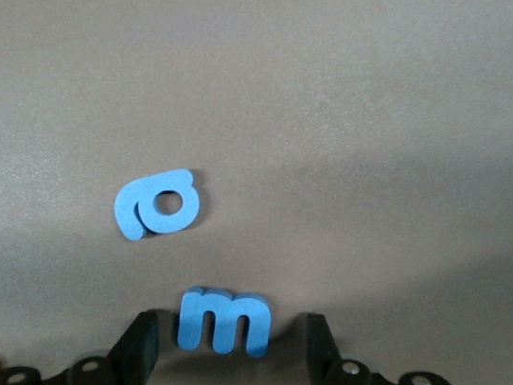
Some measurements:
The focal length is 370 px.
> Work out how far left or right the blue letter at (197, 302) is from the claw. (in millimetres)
left by 13
